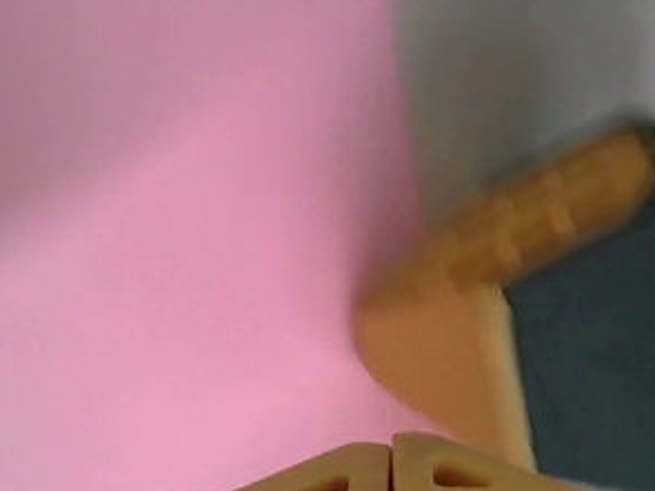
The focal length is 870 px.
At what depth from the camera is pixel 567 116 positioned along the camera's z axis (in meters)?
0.202

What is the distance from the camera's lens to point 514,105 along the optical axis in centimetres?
18.8

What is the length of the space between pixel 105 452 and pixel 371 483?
73 millimetres

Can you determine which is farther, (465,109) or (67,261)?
(465,109)

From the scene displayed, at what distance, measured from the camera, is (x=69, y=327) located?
133mm

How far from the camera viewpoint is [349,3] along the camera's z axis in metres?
0.151

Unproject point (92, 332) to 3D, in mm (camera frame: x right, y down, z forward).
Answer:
(-35, 13, 135)

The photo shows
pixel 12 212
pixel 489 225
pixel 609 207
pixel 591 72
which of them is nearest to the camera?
pixel 12 212

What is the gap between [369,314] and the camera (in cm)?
16.6

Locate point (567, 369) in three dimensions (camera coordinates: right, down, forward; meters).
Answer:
(0.040, 0.020, 0.144)

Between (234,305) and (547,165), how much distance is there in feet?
0.236

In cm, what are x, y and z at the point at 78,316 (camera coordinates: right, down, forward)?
(-3.7, 1.0, 13.3)

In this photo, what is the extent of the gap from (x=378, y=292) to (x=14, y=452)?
71 millimetres

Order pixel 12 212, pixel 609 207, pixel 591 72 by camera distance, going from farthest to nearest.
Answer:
pixel 591 72 > pixel 609 207 > pixel 12 212

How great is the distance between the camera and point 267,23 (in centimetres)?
14.0

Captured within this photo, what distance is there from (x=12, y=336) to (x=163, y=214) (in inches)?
1.10

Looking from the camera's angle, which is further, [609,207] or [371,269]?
[371,269]

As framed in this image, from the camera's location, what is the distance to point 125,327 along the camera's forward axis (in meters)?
0.139

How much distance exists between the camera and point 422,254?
0.569 feet

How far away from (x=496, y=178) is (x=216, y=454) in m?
0.083

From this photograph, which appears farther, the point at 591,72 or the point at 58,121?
the point at 591,72

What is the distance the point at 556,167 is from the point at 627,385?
1.92 inches

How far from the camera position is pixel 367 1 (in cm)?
15.3
